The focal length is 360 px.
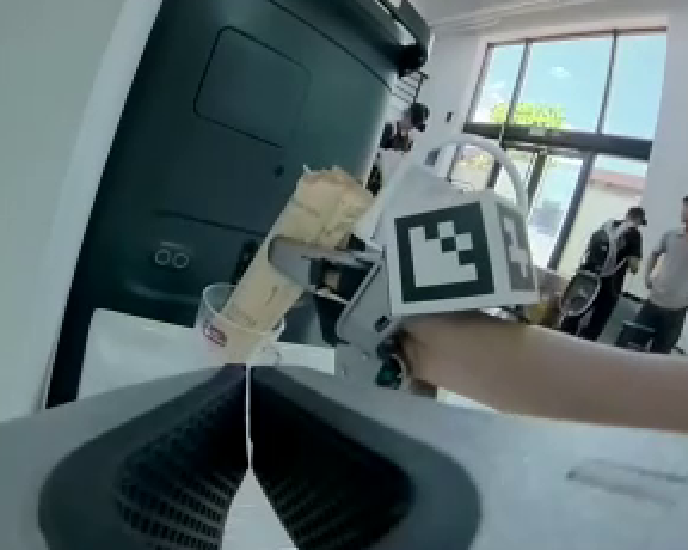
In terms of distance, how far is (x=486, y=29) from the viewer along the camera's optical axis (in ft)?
19.239

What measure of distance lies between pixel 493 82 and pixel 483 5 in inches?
54.97

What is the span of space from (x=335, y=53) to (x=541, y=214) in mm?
5970

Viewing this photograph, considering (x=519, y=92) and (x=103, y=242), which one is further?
(x=519, y=92)

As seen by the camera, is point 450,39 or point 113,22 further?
point 450,39

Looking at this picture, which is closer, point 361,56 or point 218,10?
point 218,10

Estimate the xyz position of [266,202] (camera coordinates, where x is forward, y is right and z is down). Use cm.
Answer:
(50.9, -11.1, -10.4)

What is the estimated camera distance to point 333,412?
90mm

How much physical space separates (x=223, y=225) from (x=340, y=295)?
284 mm

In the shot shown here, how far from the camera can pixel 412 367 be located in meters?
0.251

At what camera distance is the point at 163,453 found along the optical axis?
73 millimetres

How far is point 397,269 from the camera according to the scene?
214mm

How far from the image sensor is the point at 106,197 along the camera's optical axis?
35.6 centimetres

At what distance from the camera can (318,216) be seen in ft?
1.001

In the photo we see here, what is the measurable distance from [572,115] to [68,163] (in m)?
6.601

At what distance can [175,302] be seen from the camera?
0.478 metres

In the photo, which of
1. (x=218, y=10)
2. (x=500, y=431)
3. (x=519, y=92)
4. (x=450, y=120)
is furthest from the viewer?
(x=450, y=120)

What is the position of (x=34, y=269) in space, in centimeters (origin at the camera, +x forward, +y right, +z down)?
(12.0, -13.0, 0.4)

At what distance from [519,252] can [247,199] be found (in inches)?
14.57

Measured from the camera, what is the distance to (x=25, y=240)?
11.3cm

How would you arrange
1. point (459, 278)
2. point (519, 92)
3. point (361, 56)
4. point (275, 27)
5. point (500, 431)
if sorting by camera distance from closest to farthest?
point (500, 431) < point (459, 278) < point (275, 27) < point (361, 56) < point (519, 92)

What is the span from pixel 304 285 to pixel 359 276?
4.7 centimetres

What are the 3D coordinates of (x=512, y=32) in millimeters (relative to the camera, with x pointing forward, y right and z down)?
(5463, 3221, -4024)
